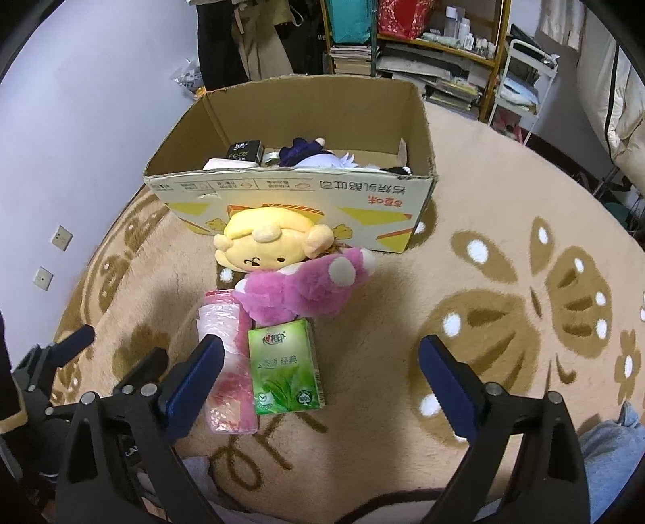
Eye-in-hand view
- Which one's nearer, the surface at (x=338, y=342) or the surface at (x=520, y=155)?
A) the surface at (x=520, y=155) B) the surface at (x=338, y=342)
- B) the surface at (x=338, y=342)
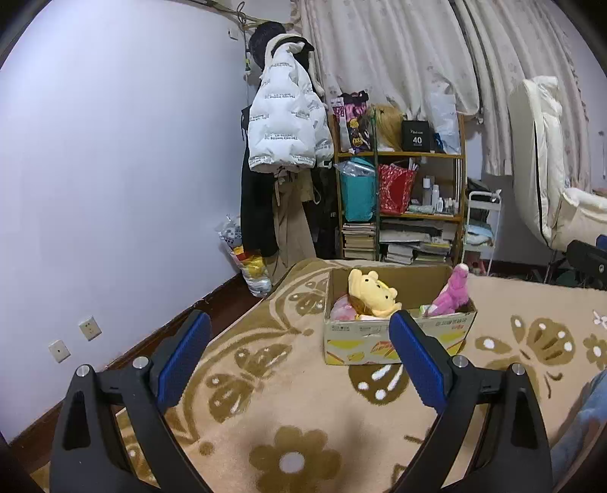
- Which one's nearer, the surface at (x=427, y=238) or the surface at (x=164, y=202)?
A) the surface at (x=164, y=202) B) the surface at (x=427, y=238)
- A) the surface at (x=164, y=202)
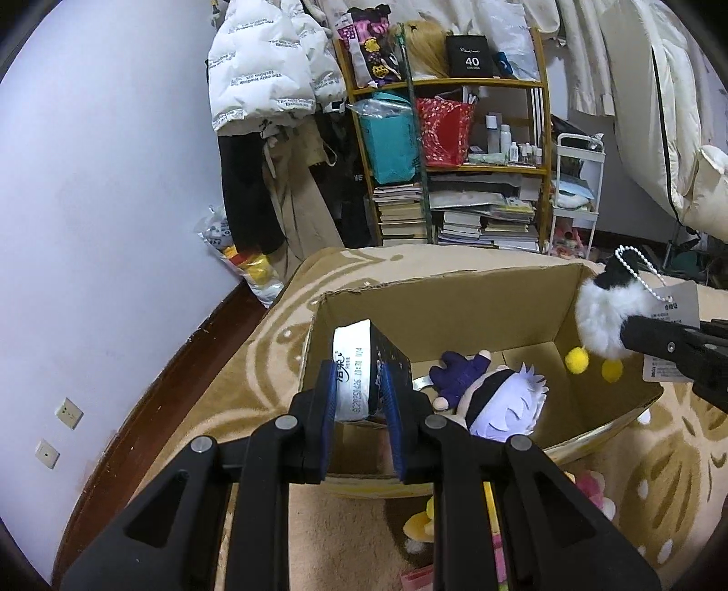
- Which one's nearer, the surface at (x=281, y=239) or the surface at (x=301, y=508)?
A) the surface at (x=301, y=508) B) the surface at (x=281, y=239)
- A) the surface at (x=301, y=508)
